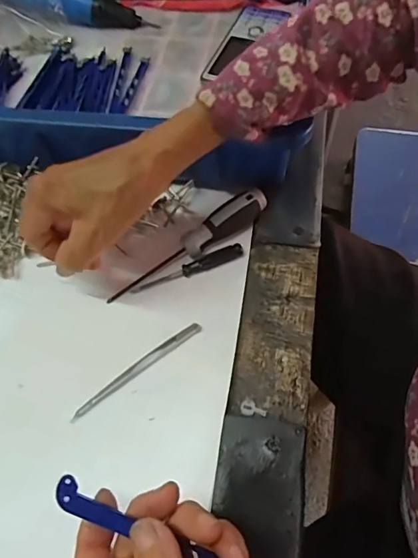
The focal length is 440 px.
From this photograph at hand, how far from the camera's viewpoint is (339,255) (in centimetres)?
41.8

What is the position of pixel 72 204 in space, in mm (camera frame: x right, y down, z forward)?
(-84, -46, 272)

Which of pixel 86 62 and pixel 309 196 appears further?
pixel 86 62

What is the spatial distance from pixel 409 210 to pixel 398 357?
0.762 meters

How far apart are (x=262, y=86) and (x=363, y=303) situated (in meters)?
0.221

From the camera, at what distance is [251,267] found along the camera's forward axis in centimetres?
35.5

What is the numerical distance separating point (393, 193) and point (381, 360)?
30.86 inches

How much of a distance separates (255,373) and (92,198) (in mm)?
160

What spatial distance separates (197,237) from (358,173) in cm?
88.0

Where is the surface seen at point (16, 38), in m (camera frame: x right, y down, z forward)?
(-0.223, -0.277, 0.510)

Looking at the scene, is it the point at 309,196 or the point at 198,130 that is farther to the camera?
the point at 309,196

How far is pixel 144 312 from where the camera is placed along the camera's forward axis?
0.338 metres

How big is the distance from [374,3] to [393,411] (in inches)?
13.20

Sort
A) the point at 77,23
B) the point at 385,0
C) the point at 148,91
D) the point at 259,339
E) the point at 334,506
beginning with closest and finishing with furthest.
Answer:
the point at 385,0 → the point at 259,339 → the point at 334,506 → the point at 148,91 → the point at 77,23

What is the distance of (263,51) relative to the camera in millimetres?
275

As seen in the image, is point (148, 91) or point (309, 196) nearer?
point (309, 196)

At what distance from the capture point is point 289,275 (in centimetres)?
34.8

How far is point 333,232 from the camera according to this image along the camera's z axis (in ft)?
1.426

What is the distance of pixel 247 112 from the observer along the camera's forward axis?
0.271 meters

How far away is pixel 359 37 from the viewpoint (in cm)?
26.5

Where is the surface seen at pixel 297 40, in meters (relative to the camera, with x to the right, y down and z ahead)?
(0.053, -0.144, 0.266)

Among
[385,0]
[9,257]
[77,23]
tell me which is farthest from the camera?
[77,23]

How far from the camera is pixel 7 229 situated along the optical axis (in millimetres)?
372
